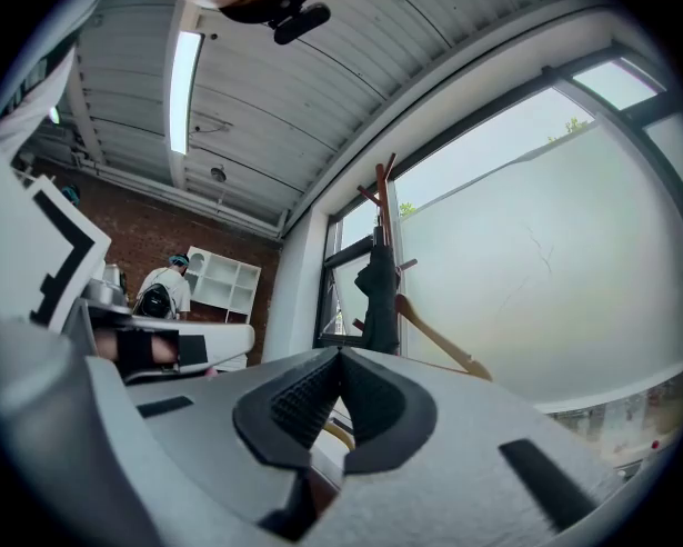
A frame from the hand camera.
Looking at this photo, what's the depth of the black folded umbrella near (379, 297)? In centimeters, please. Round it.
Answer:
34 centimeters
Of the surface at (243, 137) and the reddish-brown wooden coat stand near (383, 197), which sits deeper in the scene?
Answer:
the surface at (243, 137)
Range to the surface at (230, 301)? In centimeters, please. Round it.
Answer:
186 centimeters
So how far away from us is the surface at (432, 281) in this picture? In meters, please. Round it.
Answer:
0.93 meters
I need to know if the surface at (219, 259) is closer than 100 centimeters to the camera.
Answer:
no
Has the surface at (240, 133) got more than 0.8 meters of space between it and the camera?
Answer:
yes
